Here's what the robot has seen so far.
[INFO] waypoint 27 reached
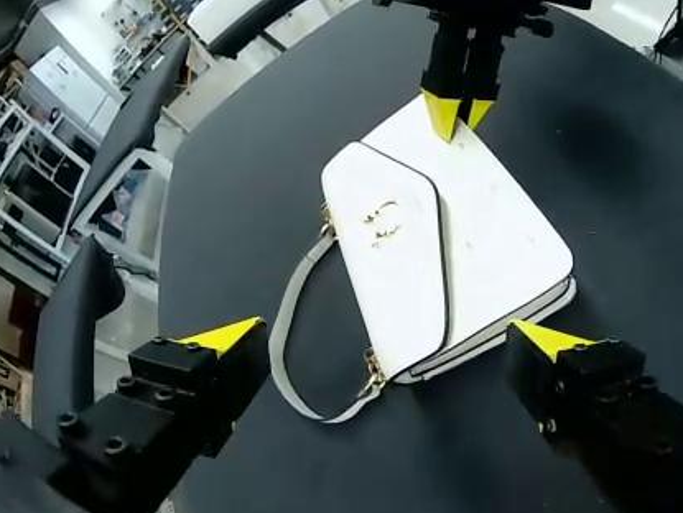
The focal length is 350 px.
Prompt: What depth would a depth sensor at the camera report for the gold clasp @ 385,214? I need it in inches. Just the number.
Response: 9.6

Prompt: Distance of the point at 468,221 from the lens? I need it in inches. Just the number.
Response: 8.1

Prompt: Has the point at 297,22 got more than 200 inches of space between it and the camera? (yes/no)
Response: no

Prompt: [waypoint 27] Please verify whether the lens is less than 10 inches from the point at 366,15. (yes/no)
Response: no

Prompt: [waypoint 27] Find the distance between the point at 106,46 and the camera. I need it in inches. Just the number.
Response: 151.2

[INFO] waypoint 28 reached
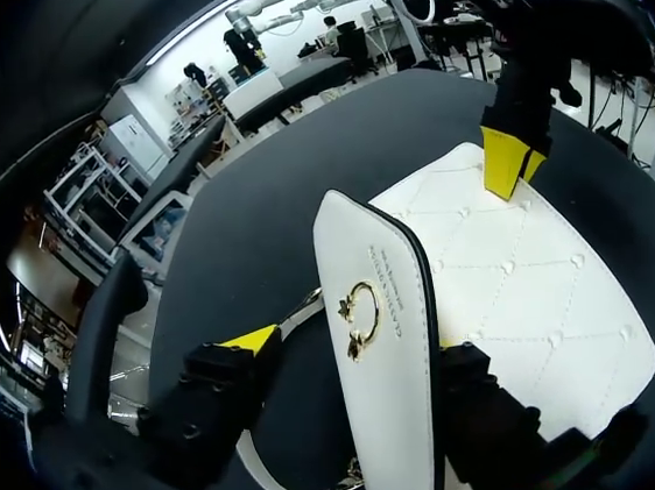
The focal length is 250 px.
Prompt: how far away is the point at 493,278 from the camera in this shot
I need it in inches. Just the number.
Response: 3.9

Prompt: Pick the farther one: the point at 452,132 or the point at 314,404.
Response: point at 452,132

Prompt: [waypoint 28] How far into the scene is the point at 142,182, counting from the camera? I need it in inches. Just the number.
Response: 130.1

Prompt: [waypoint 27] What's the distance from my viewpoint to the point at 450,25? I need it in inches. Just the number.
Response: 7.2

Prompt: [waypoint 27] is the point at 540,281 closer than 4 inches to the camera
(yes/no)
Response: no

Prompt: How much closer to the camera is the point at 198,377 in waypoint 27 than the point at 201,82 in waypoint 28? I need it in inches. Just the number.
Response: 138.1

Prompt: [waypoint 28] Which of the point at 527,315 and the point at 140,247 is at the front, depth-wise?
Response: point at 527,315

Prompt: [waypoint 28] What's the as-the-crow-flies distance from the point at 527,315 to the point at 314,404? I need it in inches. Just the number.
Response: 5.9

